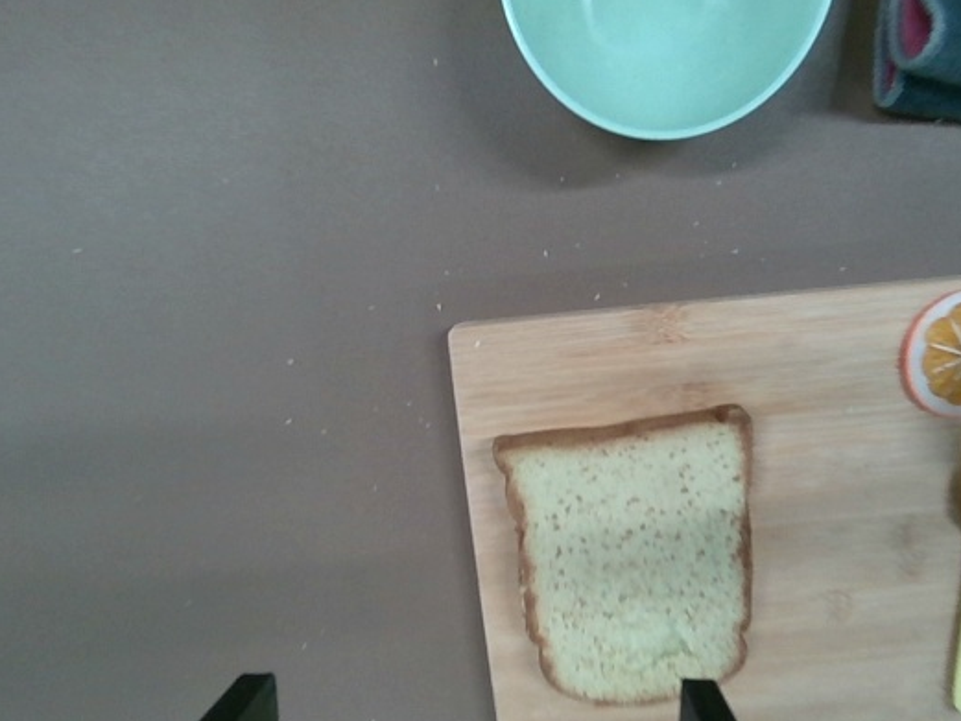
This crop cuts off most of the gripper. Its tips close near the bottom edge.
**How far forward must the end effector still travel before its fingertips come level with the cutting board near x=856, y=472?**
18 centimetres

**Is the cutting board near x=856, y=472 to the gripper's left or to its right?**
Right

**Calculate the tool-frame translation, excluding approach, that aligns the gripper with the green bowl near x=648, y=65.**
Right: 6 centimetres and up: 20 centimetres

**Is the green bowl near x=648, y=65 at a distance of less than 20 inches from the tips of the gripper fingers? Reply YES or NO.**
YES

